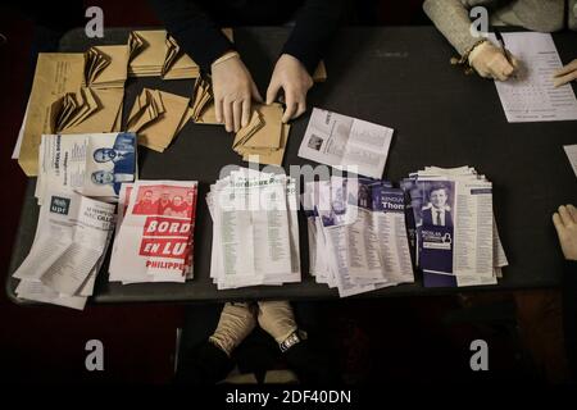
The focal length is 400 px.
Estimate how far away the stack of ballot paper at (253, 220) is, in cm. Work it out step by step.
Edges: (253, 169), (253, 286)
Physical size ≈ 29.2 cm
Size in the image = 286 - 169 = 117 px
Depth = focal length * physical size / size in the image = 400 * 29.2 / 117 = 99.8 cm
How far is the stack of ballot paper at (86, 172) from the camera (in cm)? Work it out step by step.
Edges: (38, 169), (137, 166)
Physical size ≈ 25.5 cm
Size in the image = sqrt((137 - 38)^2 + (169 - 166)^2) = 99 px
Depth = focal length * physical size / size in the image = 400 * 25.5 / 99 = 103.0 cm
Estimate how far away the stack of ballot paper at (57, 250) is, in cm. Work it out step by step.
Edges: (82, 195), (46, 303)
Physical size ≈ 27.2 cm
Size in the image = sqrt((82 - 46)^2 + (303 - 195)^2) = 114 px
Depth = focal length * physical size / size in the image = 400 * 27.2 / 114 = 95.4 cm
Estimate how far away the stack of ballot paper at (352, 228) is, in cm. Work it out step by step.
Edges: (352, 174), (352, 295)
Physical size ≈ 30.5 cm
Size in the image = 295 - 174 = 121 px
Depth = focal length * physical size / size in the image = 400 * 30.5 / 121 = 100.8 cm
